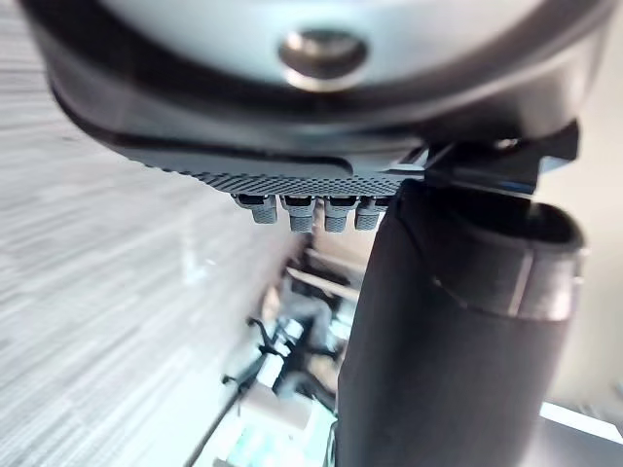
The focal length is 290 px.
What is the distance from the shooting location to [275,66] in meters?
0.045

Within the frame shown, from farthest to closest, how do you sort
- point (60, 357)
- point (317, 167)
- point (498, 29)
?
point (60, 357), point (317, 167), point (498, 29)

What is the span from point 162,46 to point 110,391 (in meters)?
1.388

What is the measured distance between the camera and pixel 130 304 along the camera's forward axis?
1.030 metres

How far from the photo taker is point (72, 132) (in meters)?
0.705

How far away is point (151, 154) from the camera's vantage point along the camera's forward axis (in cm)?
5.8

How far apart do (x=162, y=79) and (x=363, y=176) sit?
0.138ft

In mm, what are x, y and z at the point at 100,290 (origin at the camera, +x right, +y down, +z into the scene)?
(-700, 126, 903)

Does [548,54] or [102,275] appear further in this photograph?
[102,275]

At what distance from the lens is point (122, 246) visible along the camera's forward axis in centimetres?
92.8

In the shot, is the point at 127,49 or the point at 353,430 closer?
the point at 127,49

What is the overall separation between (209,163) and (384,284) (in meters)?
0.046

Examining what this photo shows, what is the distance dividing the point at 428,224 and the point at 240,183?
54mm

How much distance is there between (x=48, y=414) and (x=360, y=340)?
1.231 m

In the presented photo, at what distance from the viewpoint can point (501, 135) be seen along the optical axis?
4.9 centimetres

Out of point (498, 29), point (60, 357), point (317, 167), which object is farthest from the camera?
point (60, 357)

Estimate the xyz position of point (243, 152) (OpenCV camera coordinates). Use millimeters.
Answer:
(-16, -19, 56)

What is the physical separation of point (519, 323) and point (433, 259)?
17mm

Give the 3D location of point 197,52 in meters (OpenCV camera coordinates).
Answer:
(-0.019, -0.030, 0.043)

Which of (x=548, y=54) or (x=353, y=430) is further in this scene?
(x=353, y=430)

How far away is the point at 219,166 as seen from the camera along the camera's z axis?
2.56 inches

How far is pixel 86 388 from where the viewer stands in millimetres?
955

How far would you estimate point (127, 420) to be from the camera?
1.193 meters
